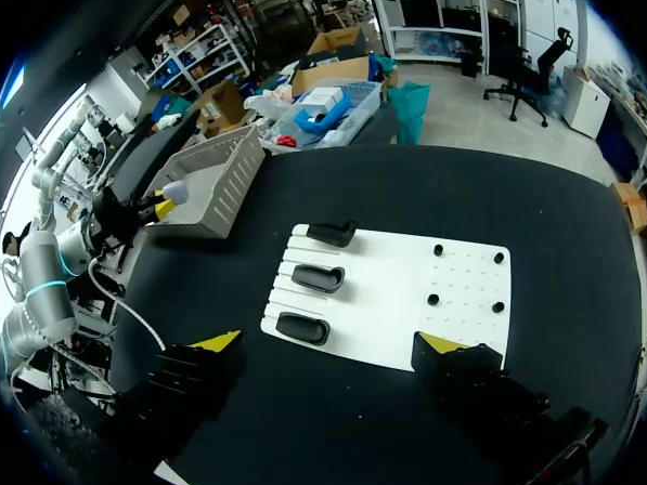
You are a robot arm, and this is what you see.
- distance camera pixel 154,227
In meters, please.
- 0.405 meters
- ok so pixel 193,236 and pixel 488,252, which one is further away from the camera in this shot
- Pixel 193,236
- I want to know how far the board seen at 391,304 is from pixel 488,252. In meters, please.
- 0.138 meters
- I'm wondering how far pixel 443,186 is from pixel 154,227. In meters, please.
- 0.563 meters
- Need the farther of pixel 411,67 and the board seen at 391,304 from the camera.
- Pixel 411,67
